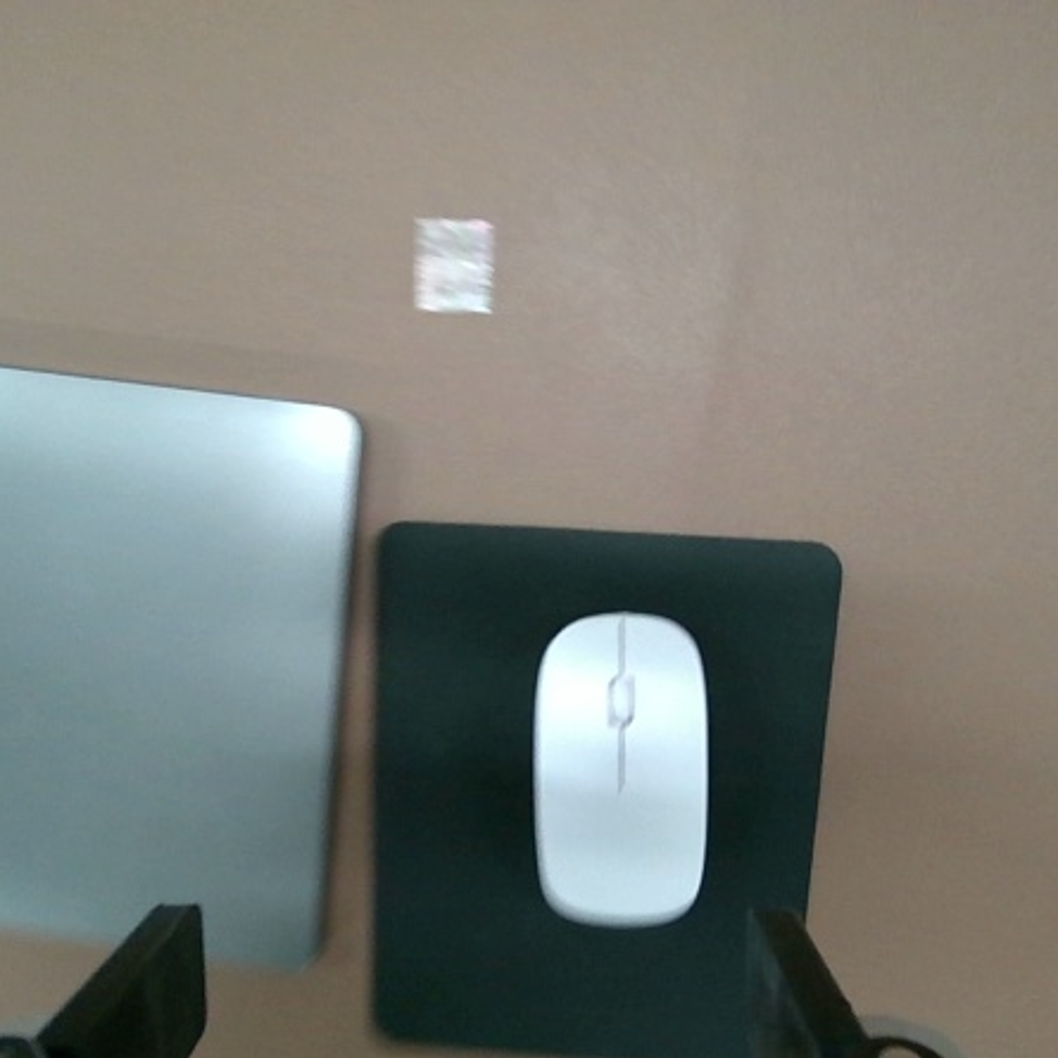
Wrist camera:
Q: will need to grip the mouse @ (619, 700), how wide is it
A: 6.0 cm wide.
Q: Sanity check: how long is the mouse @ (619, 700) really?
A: It measures roughly 11.3 cm.
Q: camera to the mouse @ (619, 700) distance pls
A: Looks like 31.6 cm.
